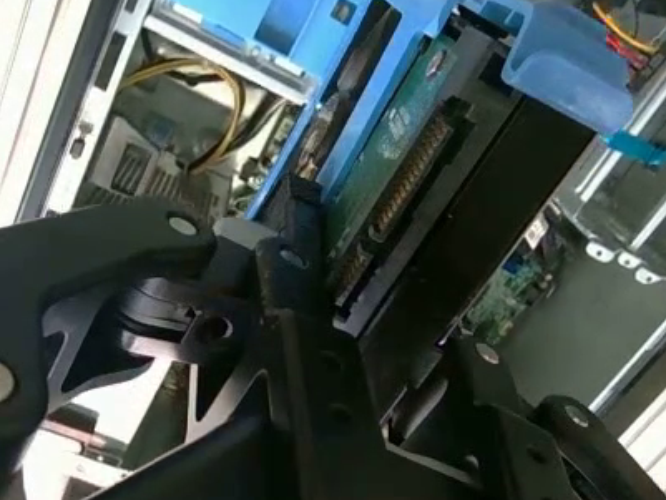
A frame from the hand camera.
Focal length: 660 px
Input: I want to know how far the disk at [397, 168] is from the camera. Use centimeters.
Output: 12.1 cm
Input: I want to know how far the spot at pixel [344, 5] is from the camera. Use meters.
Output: 0.282 m
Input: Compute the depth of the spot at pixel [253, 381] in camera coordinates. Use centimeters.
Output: 9.7 cm
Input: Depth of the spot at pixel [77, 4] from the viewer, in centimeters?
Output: 28.0 cm
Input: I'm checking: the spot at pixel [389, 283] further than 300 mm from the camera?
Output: no
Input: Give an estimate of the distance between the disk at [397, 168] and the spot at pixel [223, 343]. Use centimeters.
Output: 4.4 cm
